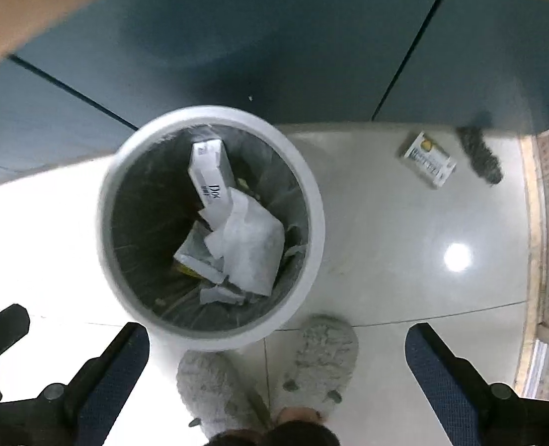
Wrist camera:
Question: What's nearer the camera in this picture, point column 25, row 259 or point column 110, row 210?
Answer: In this photo, of point column 25, row 259 and point column 110, row 210, the one closer to the camera is point column 110, row 210.

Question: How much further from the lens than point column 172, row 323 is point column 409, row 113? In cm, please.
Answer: In this image, point column 409, row 113 is behind point column 172, row 323 by roughly 9.8 cm.

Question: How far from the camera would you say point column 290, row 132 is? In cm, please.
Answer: The z-distance from the camera to point column 290, row 132 is 54.0 cm.

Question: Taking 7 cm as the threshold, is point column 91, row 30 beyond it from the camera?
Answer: yep

